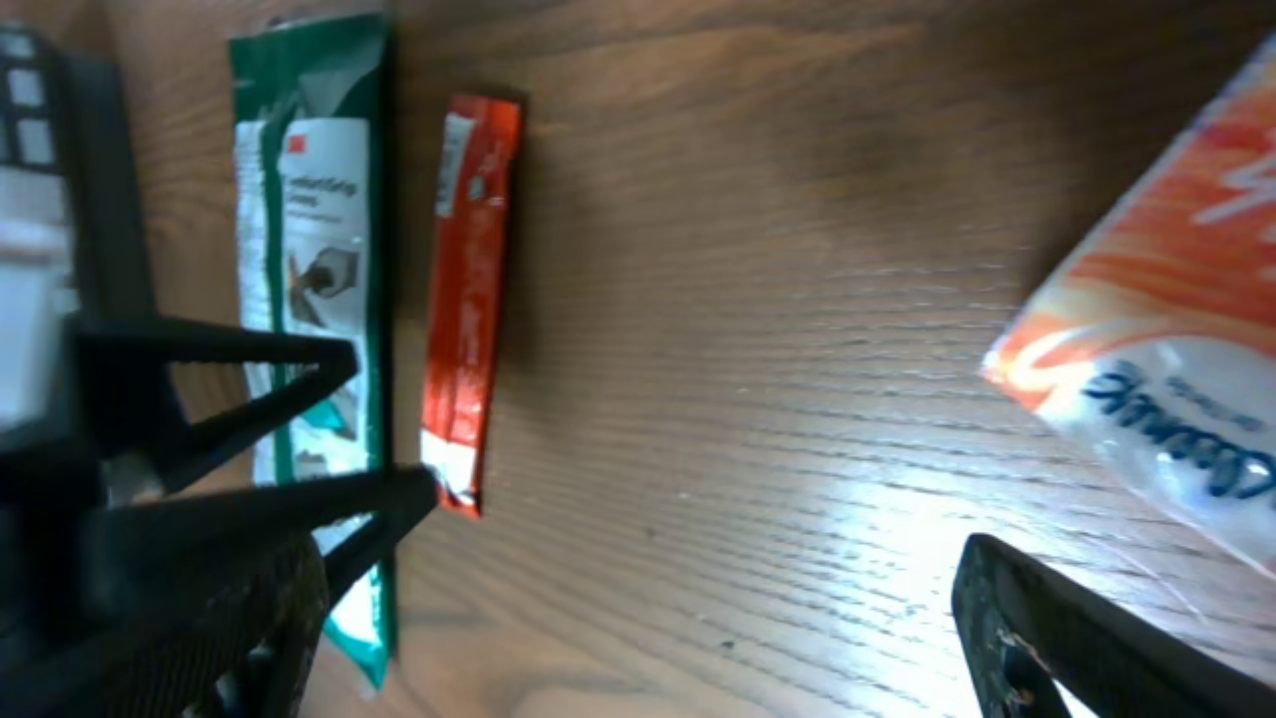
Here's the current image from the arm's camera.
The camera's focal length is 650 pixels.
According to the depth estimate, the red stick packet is 21.4 centimetres from the camera.
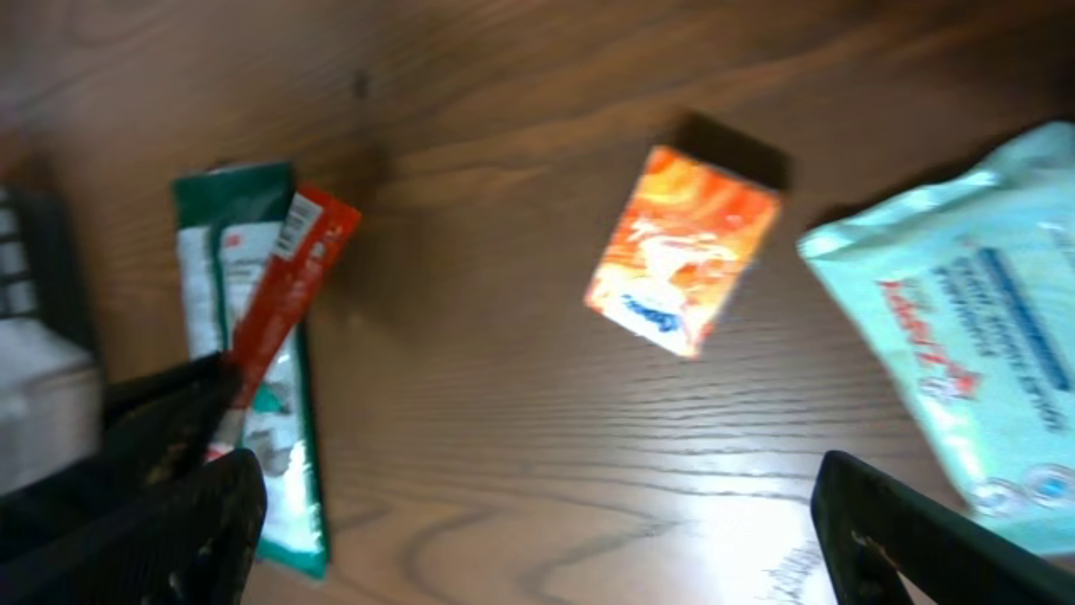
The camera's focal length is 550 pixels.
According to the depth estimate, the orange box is 20.8 centimetres from the camera.
